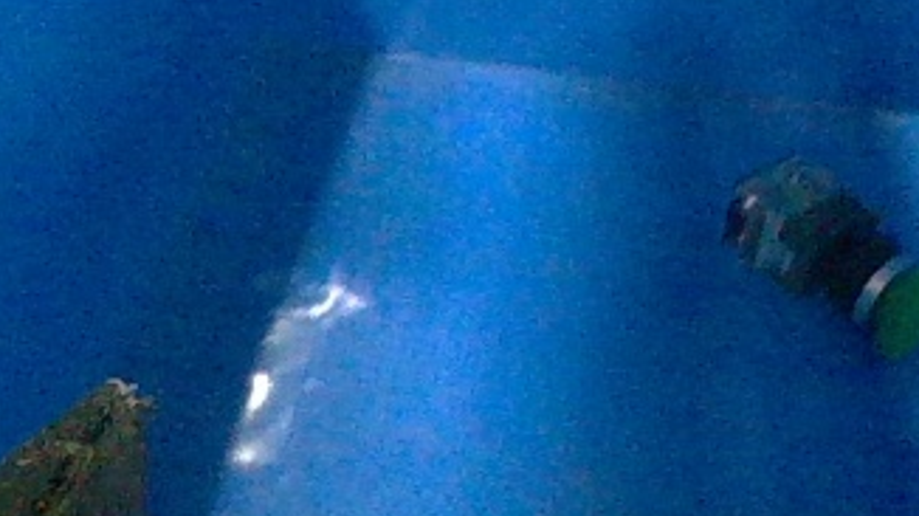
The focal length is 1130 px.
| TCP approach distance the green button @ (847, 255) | 25 centimeters |
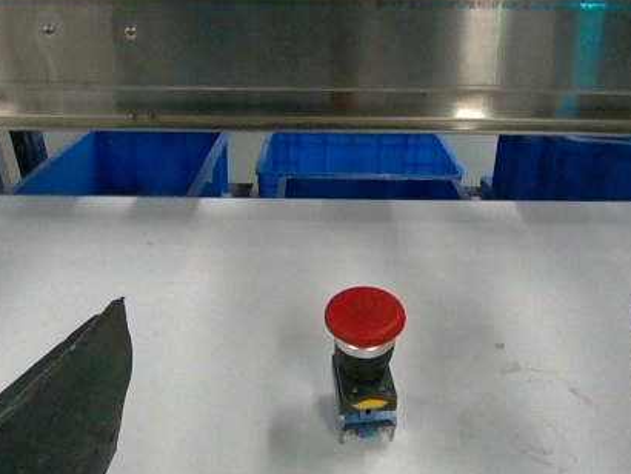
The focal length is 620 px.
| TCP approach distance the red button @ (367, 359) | 14 centimeters |
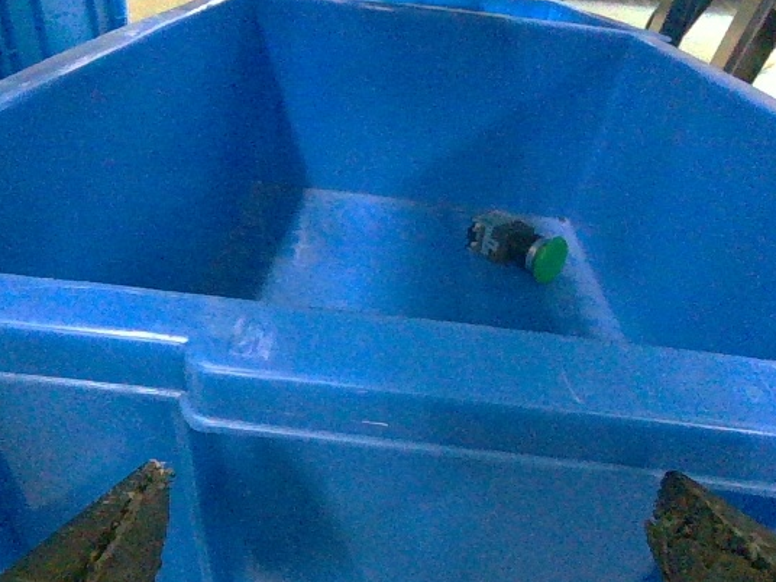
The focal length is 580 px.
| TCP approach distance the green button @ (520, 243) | 38 centimeters |
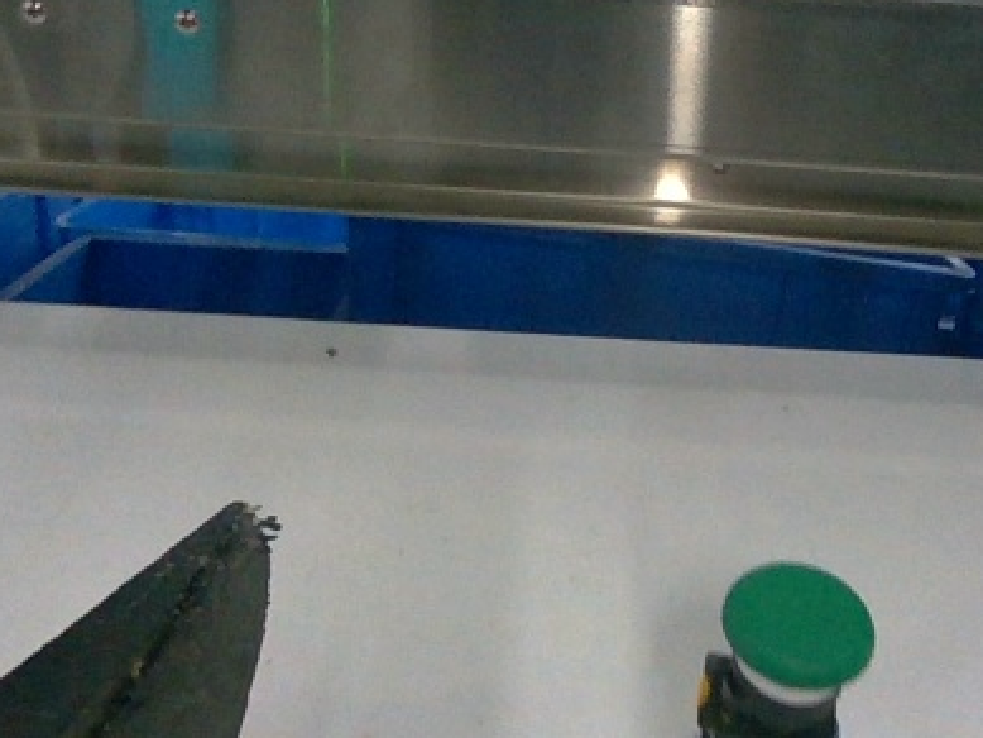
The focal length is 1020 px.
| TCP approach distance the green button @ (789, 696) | 9 centimeters |
